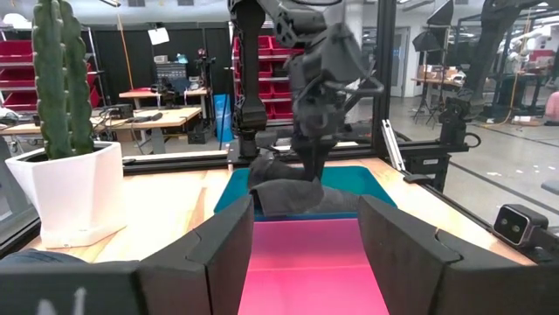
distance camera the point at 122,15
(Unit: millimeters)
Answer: 4166 millimeters.
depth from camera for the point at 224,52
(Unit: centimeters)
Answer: 433.1 centimeters.
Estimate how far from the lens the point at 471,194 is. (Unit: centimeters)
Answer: 256.7 centimeters.
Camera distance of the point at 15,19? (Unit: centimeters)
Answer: 350.8 centimeters.
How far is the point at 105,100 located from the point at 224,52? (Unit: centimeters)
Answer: 200.0 centimeters.
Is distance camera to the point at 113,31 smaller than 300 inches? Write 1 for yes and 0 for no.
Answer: 1
